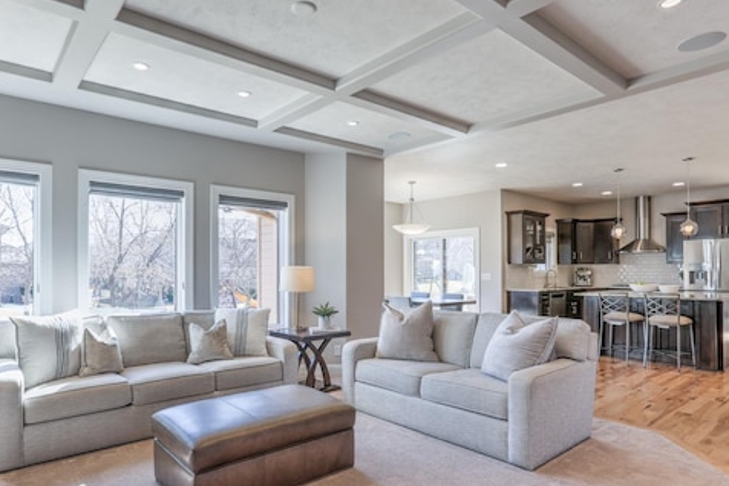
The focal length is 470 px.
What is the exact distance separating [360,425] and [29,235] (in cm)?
322

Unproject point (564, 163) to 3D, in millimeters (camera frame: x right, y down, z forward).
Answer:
(2677, -1058, 6402)

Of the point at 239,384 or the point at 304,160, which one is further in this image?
the point at 304,160

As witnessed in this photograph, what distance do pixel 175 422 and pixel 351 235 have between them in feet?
10.8

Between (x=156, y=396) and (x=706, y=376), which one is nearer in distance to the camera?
(x=156, y=396)

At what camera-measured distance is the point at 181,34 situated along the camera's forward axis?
2911 mm

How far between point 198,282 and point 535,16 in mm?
3762

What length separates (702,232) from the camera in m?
8.23

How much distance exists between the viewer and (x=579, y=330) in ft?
11.2

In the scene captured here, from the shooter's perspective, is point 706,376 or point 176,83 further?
point 706,376

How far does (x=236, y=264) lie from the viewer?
5167mm

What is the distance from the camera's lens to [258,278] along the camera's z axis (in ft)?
17.6

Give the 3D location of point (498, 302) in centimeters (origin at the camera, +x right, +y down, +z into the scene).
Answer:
(243, 110, 853)

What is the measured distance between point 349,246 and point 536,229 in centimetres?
474

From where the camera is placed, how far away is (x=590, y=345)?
11.3ft

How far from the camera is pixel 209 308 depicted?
4.80m

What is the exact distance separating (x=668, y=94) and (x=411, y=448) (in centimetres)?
348

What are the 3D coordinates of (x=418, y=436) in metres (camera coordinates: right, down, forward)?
(0.40, 1.44, 3.42)

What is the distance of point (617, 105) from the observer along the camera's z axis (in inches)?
164

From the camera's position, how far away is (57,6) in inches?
99.1

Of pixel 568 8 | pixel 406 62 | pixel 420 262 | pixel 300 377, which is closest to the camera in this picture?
pixel 568 8

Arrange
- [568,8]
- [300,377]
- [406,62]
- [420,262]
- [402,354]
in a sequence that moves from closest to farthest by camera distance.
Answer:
1. [568,8]
2. [406,62]
3. [402,354]
4. [300,377]
5. [420,262]

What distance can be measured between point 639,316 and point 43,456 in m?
6.66
